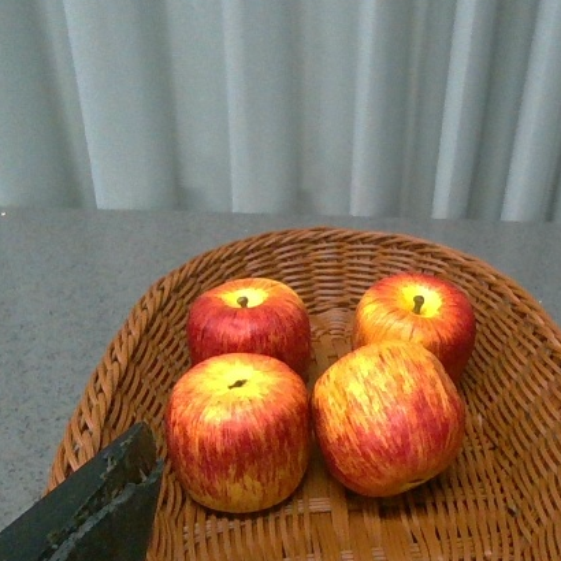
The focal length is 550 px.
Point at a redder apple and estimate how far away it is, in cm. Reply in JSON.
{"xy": [238, 409], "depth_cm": 22.9}
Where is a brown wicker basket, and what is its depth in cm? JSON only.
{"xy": [506, 546], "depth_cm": 24.1}
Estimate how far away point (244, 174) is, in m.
0.631
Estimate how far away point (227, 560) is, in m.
0.234
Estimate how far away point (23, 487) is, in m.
0.282
